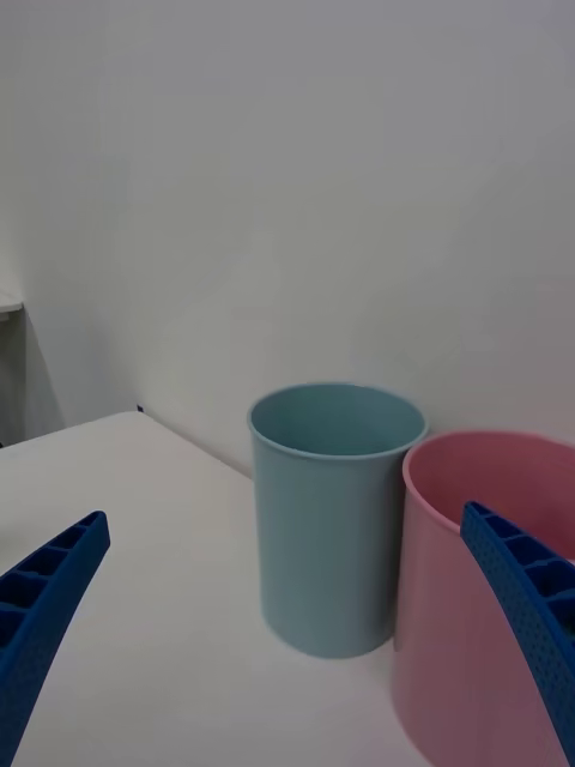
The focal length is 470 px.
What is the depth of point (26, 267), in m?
1.33
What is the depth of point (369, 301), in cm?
48.6
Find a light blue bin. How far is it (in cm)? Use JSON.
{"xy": [324, 527], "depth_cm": 38.4}
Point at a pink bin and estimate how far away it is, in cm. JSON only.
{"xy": [437, 599], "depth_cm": 31.1}
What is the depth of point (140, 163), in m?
0.74
